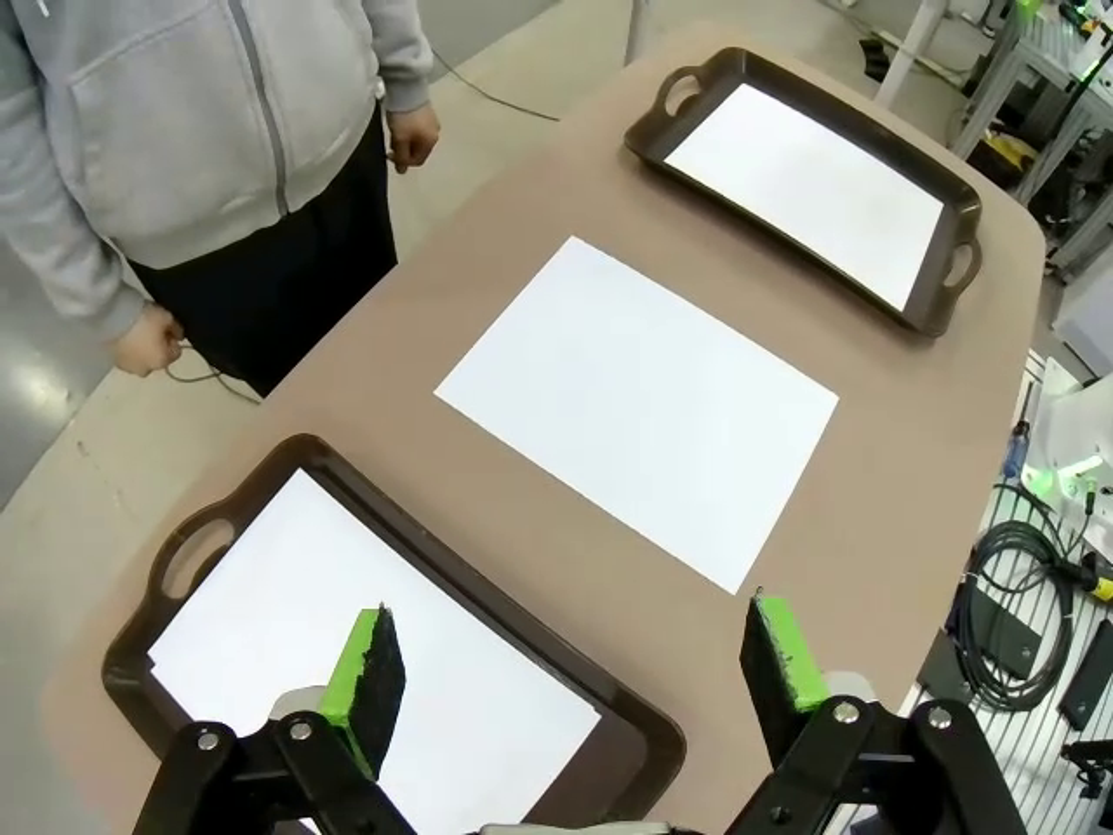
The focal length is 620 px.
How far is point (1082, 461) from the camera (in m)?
0.64
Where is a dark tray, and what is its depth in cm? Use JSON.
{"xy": [658, 131], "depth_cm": 63.9}
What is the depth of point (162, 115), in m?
0.38
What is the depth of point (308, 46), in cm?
43.8
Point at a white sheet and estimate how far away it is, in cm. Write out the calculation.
Pixel: (628, 392)
Opposite edges: (504, 312), (788, 497)
Apparent size = √((788 − 504)² + (497 − 312)²) = 339 px
Real size ≈ 30.0 cm
Depth = focal length × real size / apparent size = 620 × 30.0 / 339 = 54.9 cm
